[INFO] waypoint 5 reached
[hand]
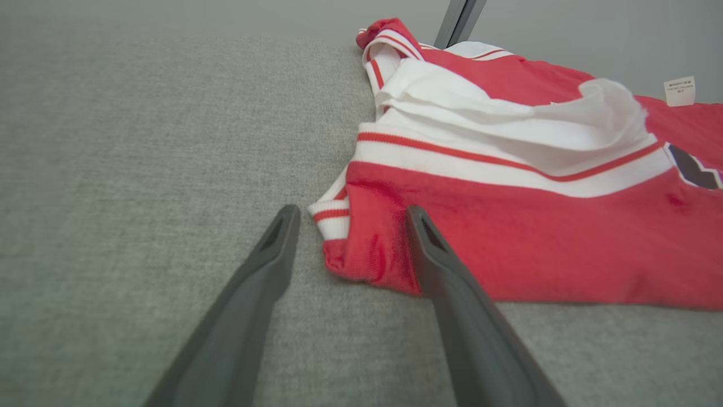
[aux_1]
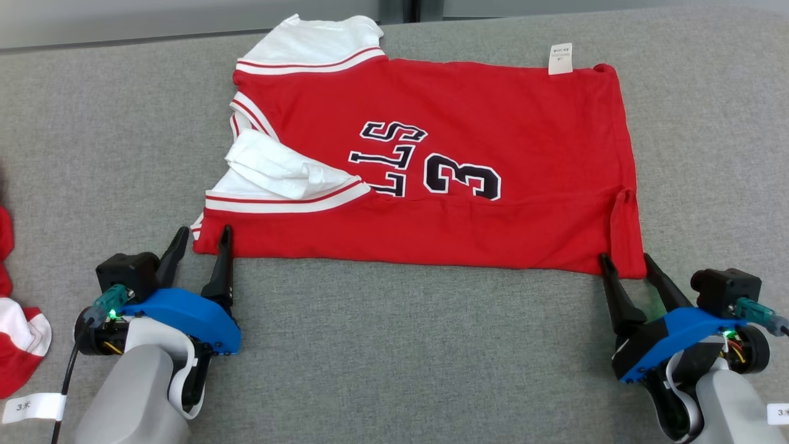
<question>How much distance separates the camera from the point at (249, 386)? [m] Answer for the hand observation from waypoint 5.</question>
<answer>0.06</answer>
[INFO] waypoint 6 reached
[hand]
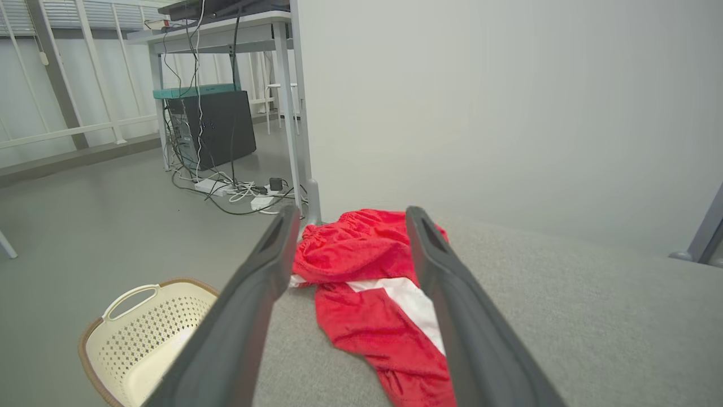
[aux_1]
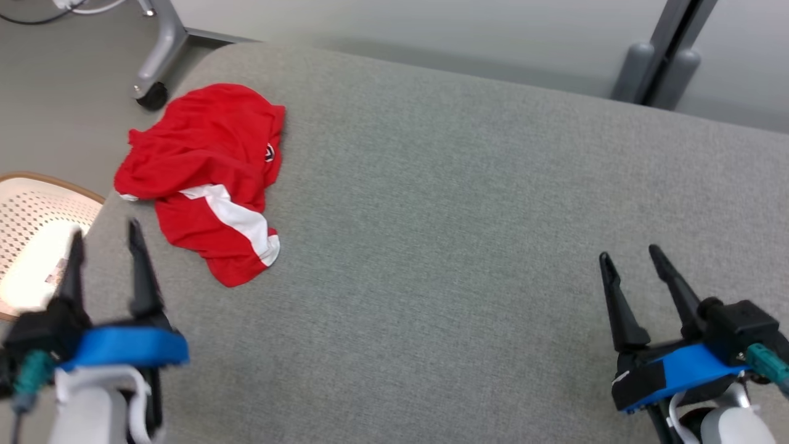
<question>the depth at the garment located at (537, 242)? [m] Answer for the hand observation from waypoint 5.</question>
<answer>0.11</answer>
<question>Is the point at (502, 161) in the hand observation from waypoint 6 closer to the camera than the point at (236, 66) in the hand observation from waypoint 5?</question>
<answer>no</answer>
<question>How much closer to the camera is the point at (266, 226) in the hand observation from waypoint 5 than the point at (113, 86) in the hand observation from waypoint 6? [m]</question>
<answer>2.17</answer>
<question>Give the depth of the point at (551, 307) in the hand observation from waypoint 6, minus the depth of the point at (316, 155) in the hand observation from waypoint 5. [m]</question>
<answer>0.15</answer>
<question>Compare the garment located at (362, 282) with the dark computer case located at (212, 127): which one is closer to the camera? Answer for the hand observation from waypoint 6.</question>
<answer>garment</answer>
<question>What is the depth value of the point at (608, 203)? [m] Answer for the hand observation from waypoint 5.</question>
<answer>0.12</answer>
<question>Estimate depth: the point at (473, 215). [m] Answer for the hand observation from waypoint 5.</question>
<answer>0.11</answer>
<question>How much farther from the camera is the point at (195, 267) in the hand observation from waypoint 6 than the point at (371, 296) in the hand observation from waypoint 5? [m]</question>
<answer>0.91</answer>
